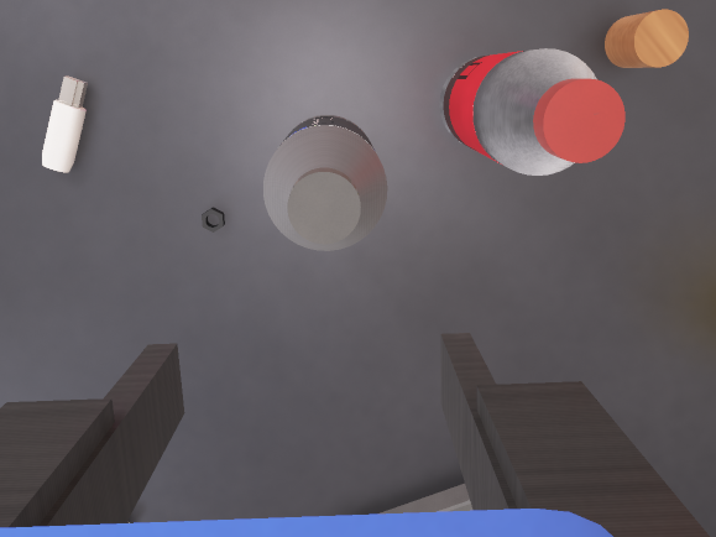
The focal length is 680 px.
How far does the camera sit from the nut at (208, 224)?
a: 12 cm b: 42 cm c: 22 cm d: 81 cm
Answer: b
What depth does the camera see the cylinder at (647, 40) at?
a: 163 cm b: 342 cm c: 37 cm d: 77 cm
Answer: c
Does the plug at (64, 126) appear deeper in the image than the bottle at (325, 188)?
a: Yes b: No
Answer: a
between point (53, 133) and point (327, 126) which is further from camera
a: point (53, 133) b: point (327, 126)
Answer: a
